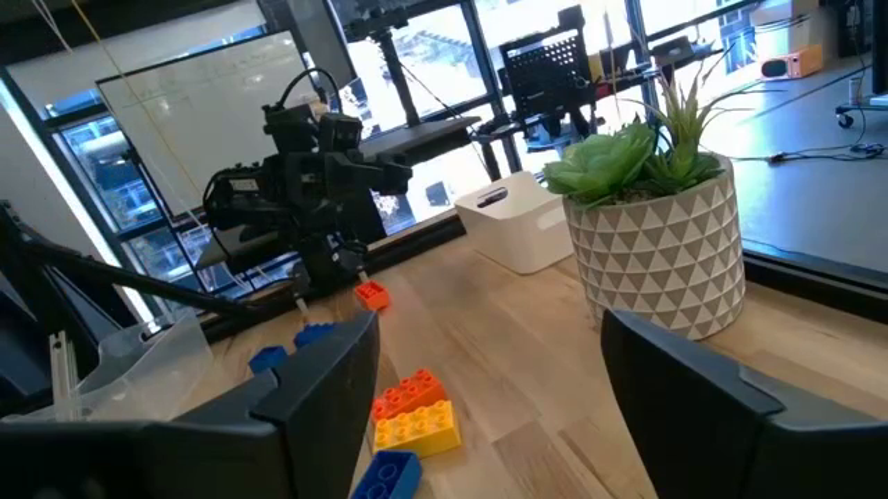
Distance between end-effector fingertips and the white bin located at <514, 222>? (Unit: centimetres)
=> 43.4 centimetres
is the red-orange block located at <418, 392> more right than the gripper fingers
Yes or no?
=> No
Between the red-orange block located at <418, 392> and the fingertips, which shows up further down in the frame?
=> The red-orange block located at <418, 392>
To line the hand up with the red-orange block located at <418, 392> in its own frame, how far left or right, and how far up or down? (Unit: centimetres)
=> Left 4.0 centimetres and down 19.3 centimetres
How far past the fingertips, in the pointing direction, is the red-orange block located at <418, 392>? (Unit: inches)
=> 8.7 inches
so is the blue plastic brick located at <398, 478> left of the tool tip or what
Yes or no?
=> Yes
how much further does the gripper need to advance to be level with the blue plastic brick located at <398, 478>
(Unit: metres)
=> 0.131 metres
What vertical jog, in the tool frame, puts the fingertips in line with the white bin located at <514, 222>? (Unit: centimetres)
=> Down 10.1 centimetres
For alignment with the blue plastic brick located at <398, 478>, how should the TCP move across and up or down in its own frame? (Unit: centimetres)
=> Left 4.6 centimetres and down 19.3 centimetres
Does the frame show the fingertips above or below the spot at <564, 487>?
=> Above
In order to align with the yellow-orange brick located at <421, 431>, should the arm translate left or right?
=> Left
